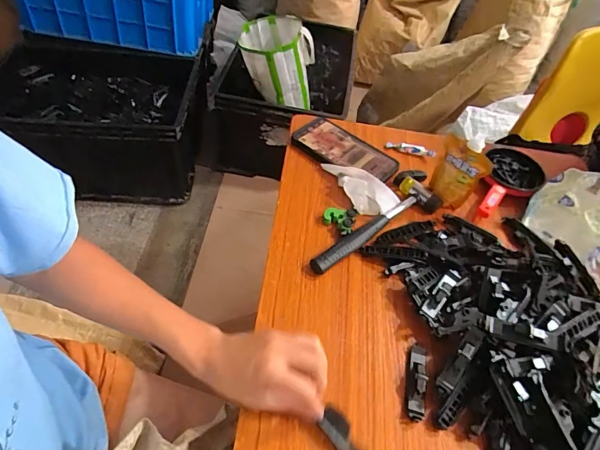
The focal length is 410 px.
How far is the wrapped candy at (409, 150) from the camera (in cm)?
64.9
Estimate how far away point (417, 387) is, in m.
0.40
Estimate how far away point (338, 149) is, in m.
0.62
